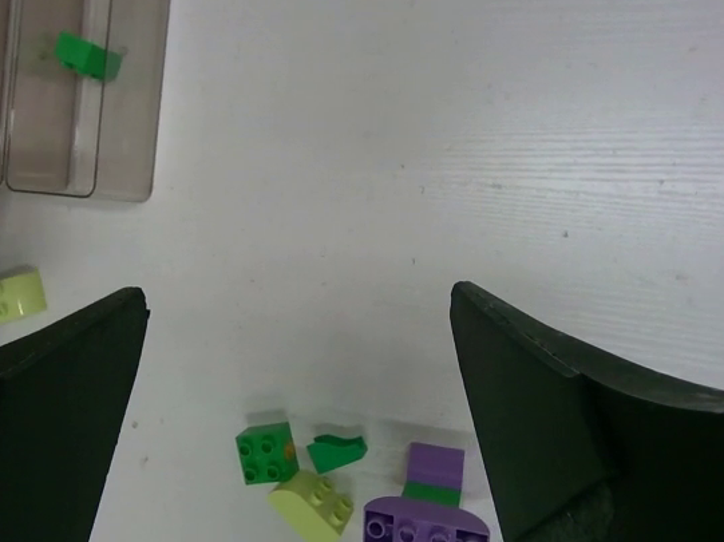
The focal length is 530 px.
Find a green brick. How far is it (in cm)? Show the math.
Pixel: (266, 447)
Endpoints: (261, 426), (273, 482)
Apparent size = sqrt((273 - 261)^2 + (482 - 426)^2) = 57 px
Physical size ≈ 3.4 cm
Depth = focal length * physical size / apparent size = 530 * 3.4 / 57 = 31.6 cm
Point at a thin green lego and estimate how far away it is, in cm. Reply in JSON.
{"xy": [101, 63], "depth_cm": 37.7}
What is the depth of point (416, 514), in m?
0.269
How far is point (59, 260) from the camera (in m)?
0.418
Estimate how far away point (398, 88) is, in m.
0.331
